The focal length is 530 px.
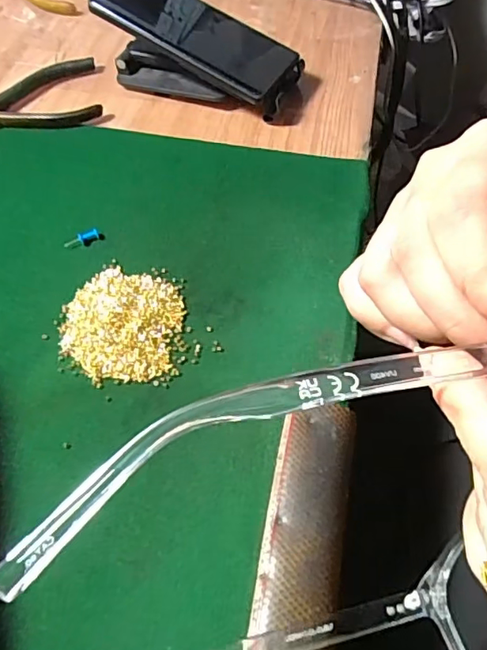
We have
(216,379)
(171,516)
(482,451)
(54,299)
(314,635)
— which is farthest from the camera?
(54,299)

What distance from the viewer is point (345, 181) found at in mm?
376

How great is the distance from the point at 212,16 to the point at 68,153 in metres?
0.16

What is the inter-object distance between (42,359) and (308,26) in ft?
1.30

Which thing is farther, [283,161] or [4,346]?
[283,161]

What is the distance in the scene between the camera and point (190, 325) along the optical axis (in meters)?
0.33

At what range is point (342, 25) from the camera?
0.49m

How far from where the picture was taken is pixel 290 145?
40.4 centimetres

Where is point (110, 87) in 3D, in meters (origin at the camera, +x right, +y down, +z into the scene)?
(-0.116, -0.209, 0.446)

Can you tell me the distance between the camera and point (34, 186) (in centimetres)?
39.5

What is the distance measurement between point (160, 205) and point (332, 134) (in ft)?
0.49

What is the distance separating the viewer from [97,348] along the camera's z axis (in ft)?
1.03

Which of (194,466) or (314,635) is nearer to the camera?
(314,635)

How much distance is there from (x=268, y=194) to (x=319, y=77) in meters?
0.15

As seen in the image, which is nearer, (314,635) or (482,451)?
(482,451)

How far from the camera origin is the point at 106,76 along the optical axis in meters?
0.46

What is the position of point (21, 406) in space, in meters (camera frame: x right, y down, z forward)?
(-0.120, 0.041, 0.308)

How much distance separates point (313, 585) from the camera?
25.3 centimetres

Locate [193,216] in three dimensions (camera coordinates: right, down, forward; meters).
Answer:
(-0.035, -0.078, 0.369)

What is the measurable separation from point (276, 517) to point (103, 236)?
8.27 inches

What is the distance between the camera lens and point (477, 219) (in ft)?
0.44

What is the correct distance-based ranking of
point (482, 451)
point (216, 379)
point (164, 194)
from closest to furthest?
point (482, 451) < point (216, 379) < point (164, 194)

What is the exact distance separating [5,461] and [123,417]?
6.2 centimetres
